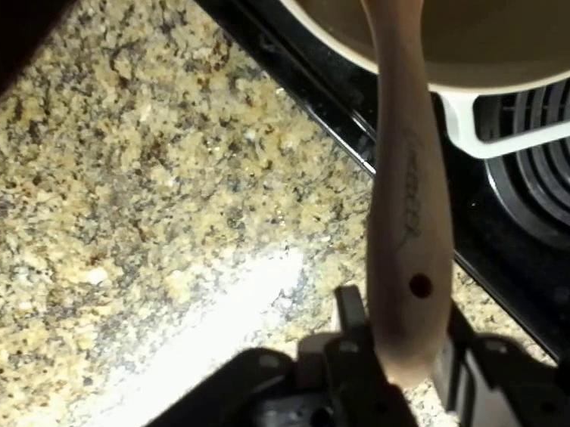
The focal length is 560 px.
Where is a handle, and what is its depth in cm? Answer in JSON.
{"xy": [409, 197], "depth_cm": 14.9}
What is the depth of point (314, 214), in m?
0.454
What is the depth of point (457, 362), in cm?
13.7
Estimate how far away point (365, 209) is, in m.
0.458
